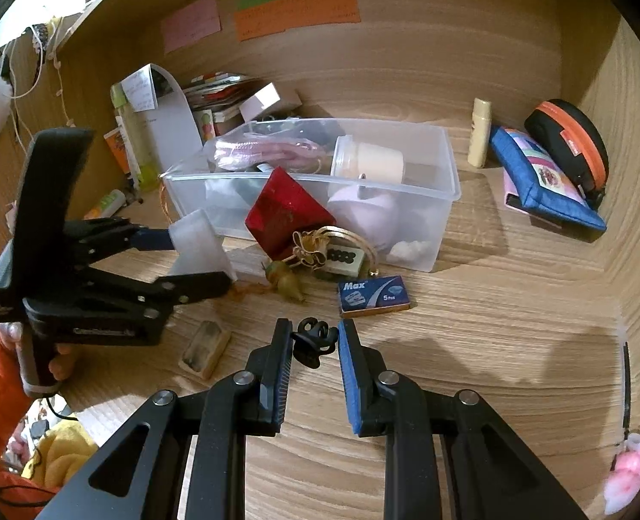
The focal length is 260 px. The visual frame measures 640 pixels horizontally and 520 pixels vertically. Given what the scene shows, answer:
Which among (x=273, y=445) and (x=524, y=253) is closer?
(x=273, y=445)

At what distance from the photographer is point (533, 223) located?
0.224 meters

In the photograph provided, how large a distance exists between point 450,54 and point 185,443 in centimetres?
45.9

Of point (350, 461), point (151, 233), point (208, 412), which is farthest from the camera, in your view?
point (151, 233)

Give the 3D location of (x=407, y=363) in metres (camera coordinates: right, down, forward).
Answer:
(0.054, 0.063, 0.147)

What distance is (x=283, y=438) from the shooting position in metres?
0.121

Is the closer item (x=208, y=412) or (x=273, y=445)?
(x=208, y=412)

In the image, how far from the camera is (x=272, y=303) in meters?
0.194

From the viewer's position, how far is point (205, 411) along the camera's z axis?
6.0 cm

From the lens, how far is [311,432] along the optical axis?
0.405ft

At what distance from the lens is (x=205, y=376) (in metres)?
0.146

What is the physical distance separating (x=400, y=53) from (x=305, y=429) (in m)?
0.439

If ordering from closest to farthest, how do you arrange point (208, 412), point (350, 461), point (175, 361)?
point (208, 412) → point (350, 461) → point (175, 361)

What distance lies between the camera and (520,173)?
0.202m

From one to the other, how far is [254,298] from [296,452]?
0.118 m

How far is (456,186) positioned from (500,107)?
289mm

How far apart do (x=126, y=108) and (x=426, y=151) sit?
0.463 meters

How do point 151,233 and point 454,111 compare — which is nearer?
point 151,233

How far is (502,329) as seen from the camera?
15.0 cm

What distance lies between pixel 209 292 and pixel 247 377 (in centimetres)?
9.8

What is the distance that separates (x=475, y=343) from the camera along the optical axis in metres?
0.148

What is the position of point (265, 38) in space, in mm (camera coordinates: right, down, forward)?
(-85, -361, 312)

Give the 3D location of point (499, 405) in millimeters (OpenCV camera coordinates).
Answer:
(108, 86, 114)
